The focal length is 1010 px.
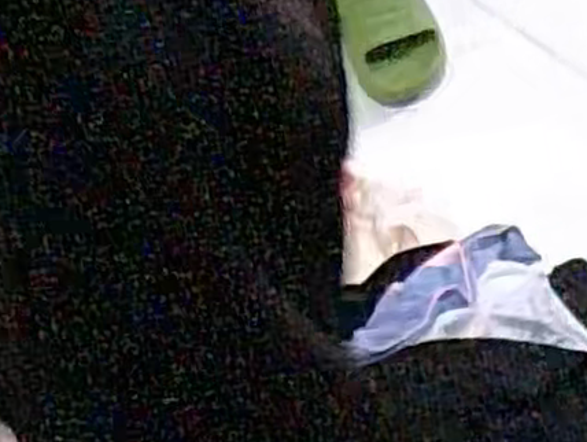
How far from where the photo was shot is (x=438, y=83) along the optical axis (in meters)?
1.114

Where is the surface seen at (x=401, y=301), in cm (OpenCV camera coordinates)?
(8.5, 6.3, 79.3)

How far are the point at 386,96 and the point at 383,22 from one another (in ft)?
0.259

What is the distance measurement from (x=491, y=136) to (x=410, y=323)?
0.432 m

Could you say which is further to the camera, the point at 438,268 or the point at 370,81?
the point at 370,81

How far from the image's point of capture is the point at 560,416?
698 millimetres

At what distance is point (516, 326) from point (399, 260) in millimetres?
128

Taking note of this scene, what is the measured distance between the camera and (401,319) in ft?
2.516

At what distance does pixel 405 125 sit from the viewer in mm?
1110

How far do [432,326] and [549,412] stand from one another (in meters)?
0.107

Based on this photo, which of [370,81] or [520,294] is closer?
[520,294]

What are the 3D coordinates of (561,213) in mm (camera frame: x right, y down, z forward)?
(285, -8, 1077)

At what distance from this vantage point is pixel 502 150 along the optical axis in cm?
112.3

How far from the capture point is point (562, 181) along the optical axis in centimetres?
110.1

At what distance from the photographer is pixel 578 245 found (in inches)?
41.41

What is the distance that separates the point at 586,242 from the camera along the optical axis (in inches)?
41.47

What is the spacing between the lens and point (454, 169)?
3.619 feet

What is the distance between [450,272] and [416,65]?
330mm

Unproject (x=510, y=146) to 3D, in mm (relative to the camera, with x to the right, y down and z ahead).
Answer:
(241, -83, 1126)

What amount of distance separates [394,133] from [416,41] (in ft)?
0.329
